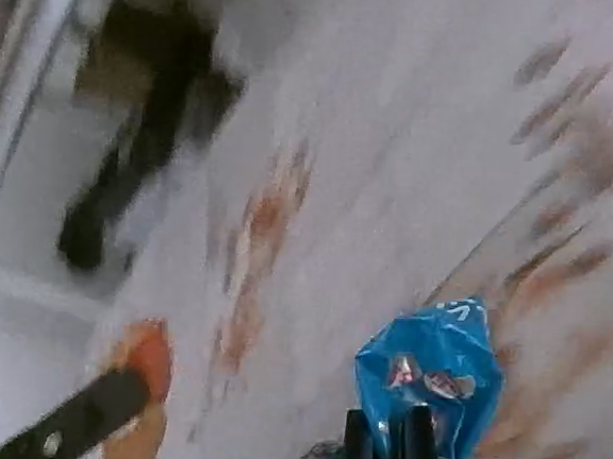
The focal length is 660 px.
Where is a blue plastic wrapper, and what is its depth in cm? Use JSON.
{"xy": [434, 359], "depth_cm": 12.5}
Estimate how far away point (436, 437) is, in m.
0.121
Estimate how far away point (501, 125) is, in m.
0.248
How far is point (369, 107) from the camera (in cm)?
34.6
